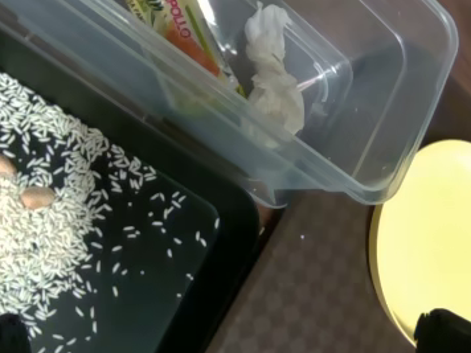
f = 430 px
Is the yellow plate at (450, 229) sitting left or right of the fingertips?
Right.

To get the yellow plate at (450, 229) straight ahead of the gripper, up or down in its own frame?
Down.

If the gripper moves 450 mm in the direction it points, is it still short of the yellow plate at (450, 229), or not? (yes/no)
No.

